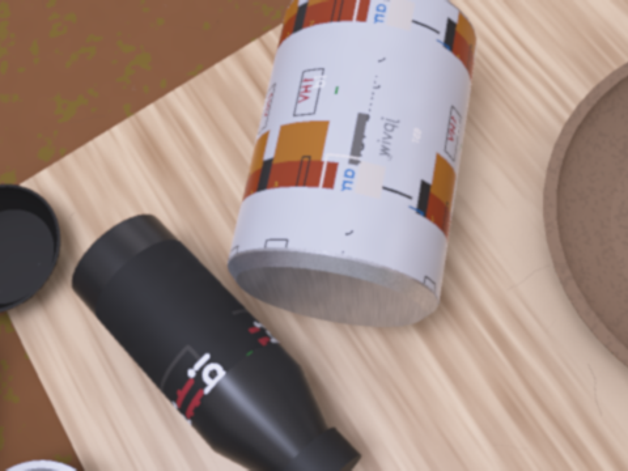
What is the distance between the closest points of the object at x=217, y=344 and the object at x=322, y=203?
0.004 m
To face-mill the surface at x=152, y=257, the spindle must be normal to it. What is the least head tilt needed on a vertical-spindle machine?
26°
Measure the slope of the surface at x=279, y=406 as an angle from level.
27°
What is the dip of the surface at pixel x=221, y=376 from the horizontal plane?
4°
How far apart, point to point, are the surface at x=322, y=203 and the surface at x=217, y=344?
0.063 m
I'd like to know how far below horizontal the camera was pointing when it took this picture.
69°
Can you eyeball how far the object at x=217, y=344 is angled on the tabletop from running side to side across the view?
46°
